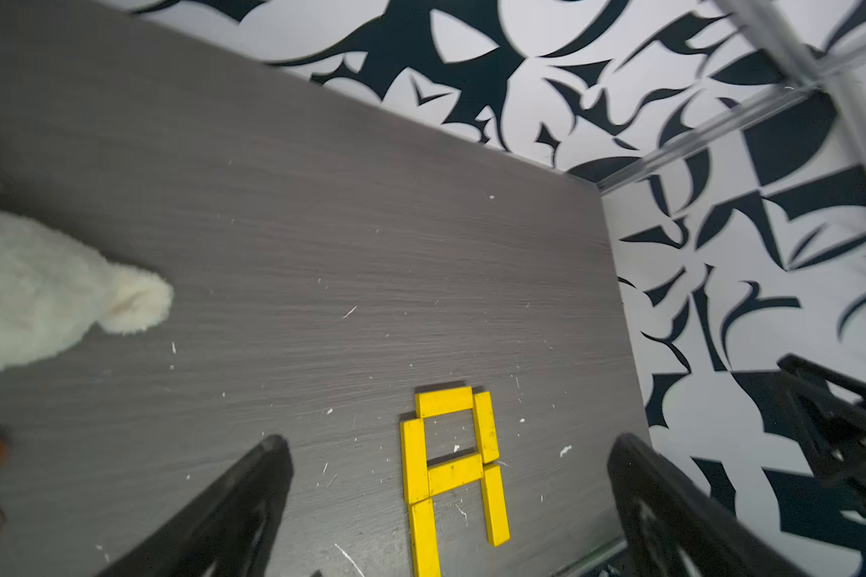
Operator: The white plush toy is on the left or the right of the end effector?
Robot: left
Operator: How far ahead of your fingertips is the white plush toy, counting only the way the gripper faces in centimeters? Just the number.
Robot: 17.9
